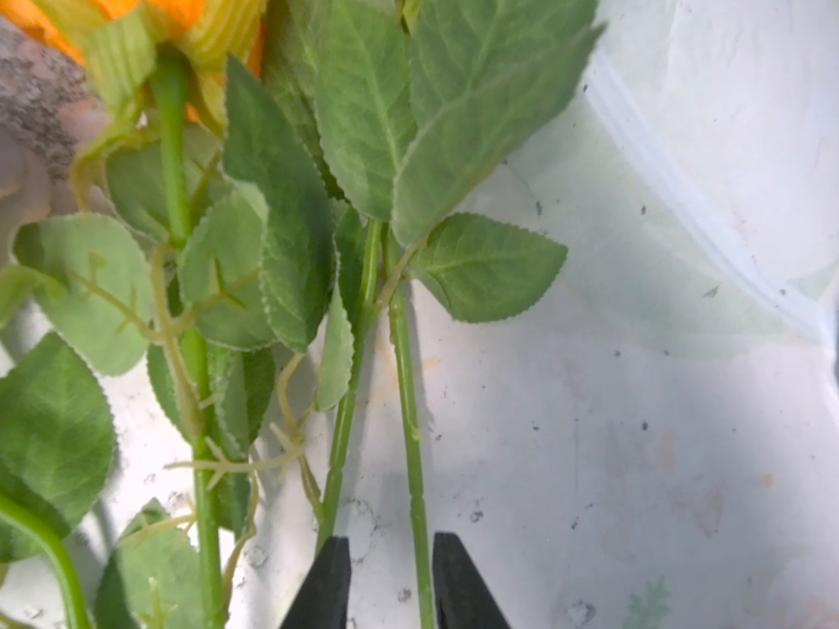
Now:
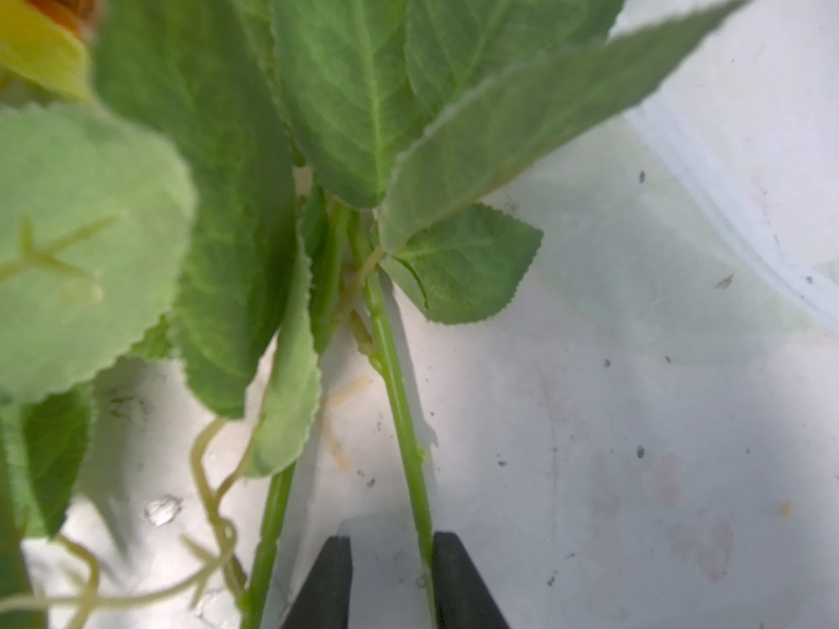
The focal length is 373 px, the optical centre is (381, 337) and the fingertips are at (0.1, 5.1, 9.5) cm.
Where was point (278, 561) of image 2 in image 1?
[343, 488]
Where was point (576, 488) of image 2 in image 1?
[593, 451]
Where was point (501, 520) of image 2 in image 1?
[535, 473]
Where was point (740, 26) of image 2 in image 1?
[719, 94]
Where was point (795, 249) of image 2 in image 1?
[769, 267]
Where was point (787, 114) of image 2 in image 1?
[760, 160]
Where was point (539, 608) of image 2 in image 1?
[564, 547]
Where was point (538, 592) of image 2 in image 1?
[563, 534]
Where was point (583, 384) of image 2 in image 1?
[598, 369]
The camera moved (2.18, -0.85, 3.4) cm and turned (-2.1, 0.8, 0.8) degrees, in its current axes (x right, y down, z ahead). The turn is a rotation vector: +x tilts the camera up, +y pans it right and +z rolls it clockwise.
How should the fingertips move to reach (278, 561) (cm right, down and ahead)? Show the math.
Match in image 1: (343, 488)
Lens distortion: small
Without the rotation = (343, 488) rotated by (2.1, -0.8, -0.8) degrees = (340, 473)
Disparity in y = 473 − 561 = -88 px
Pixels from centre = 473 − 337 = 136 px
Depth = (focal length × move down − pixels from centre × move ahead) ÷ disparity = (373 × (-0.85) − 136 × 3.4) ÷ (-88) = (-317.05 − 462.4) ÷ (-88) = -779.45 ÷ (-88) = 8.9 cm
Right of the camera ≈ -2.4 cm
Down from the camera ≈ 5.0 cm
From the fingertips = (right, down, depth) − fingertips = (-2.4, 5.0, 8.9) − (0.1, 5.1, 9.5) = (-2.5, -0.1, -0.6) cm
Between the fingers? maybe
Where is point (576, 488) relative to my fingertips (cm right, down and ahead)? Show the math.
Match in image 1: (593, 451)
Lens distortion: small
Without the rotation = (593, 451) rotated by (2.1, -0.8, -0.8) degrees = (585, 433)
Disparity in y = 433 − 488 = -55 px
Pixels from centre = 433 − 337 = 96 px
Depth = (focal length × move down − pixels from centre × move ahead) ÷ disparity = (373 × (-0.85) − 96 × 3.4) ÷ (-55) = (-317.05 − 326.4) ÷ (-55) = -643.45 ÷ (-55) = 11.7 cm
Right of the camera ≈ 6.1 cm
Down from the camera ≈ 4.4 cm
From the fingertips = (right, down, depth) − fingertips = (6.1, 4.4, 11.7) − (0.1, 5.1, 9.5) = (6.0, -0.7, 2.2) cm
Between the fingers? no
